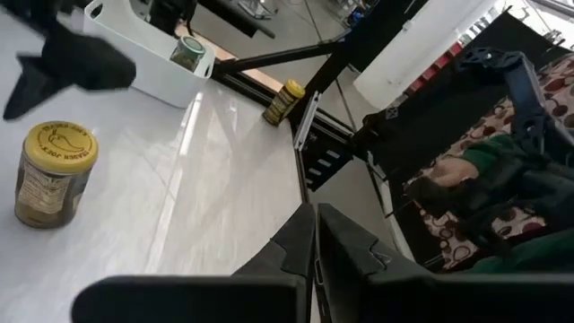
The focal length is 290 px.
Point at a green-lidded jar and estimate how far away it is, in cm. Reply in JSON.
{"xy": [188, 53], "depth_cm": 46.3}
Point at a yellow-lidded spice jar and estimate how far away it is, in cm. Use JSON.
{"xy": [58, 157], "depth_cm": 23.1}
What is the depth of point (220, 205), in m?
0.443
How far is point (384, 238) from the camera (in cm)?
221.2
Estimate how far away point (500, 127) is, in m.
1.976
